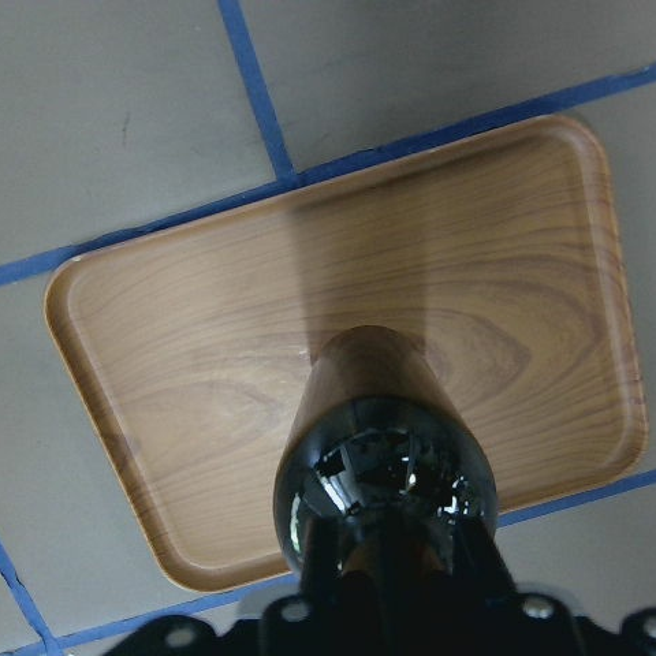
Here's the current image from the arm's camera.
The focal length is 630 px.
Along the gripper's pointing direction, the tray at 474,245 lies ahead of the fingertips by 20 cm.
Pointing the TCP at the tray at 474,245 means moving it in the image up.
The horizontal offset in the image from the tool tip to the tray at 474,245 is 6 cm to the right.
